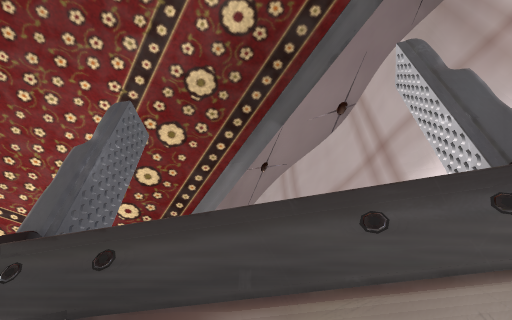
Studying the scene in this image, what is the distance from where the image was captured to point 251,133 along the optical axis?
2.646 feet

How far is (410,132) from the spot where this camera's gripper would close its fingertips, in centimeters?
21.2

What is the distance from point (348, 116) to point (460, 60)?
0.145m

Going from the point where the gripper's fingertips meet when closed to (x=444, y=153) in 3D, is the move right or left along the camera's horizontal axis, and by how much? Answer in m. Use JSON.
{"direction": "right", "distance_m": 0.054}

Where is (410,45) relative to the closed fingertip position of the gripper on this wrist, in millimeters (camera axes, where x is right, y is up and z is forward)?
(55, 14, -21)

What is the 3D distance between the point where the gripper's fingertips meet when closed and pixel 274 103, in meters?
0.618

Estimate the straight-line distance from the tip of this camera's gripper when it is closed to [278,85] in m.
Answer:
0.592

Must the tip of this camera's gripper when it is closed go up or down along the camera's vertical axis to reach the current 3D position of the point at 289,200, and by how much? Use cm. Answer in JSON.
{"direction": "down", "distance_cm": 3.6}

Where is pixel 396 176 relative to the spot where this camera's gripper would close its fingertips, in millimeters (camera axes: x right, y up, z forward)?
(123, -43, 161)

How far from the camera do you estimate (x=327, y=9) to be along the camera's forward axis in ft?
2.063

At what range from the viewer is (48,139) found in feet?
2.702

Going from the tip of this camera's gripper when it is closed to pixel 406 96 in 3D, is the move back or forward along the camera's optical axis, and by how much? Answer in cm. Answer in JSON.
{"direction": "back", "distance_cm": 1.9}

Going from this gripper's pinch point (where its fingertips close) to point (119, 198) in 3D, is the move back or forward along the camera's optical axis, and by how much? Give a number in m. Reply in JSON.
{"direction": "back", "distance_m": 0.020}

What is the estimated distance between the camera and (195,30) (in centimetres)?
65.6

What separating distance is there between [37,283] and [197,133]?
75.1 cm

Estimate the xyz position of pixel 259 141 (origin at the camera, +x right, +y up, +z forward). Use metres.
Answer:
(0.008, 0.044, 0.826)

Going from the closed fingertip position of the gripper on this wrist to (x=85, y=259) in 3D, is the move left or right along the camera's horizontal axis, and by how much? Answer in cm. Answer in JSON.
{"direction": "left", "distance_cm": 3.5}

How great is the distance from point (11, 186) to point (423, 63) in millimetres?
1073

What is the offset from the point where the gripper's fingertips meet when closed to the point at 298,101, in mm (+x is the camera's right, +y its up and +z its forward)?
(90, 98, 606)

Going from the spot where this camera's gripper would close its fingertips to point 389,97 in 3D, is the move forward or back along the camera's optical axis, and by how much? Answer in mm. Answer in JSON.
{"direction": "forward", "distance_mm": 204}
